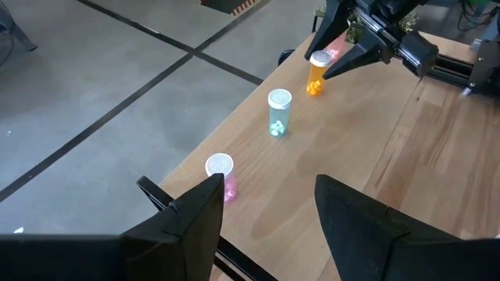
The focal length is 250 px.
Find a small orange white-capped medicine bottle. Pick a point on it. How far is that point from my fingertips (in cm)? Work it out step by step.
Where the fingertips would meet: at (274, 186), depth: about 11.0 cm
Small orange white-capped medicine bottle: at (322, 59), depth: about 32.7 cm
Forward = object depth - fingertip depth = 32.7 - 11.0 = 21.7 cm
Right of the fingertips: about 8.2 cm
Down from the fingertips: about -12.7 cm
Straight-line distance = sqrt(forward^2 + right^2 + down^2) = sqrt(21.7^2 + 8.2^2 + (-12.7)^2) = 26.4 cm
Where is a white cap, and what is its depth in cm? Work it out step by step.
Location: (280, 96)
Opposite edges: (268, 99), (291, 99)
Apparent span = 291 - 268 = 23 px
Real span: about 2.6 cm
Distance from the camera = focal length * real span / apparent span = 250 * 2.6 / 23 = 28.3 cm
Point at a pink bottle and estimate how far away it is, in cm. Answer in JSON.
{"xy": [219, 164], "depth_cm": 23.6}
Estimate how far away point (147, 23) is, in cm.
238.9
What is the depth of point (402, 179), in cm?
44.6
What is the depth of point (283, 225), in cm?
26.2
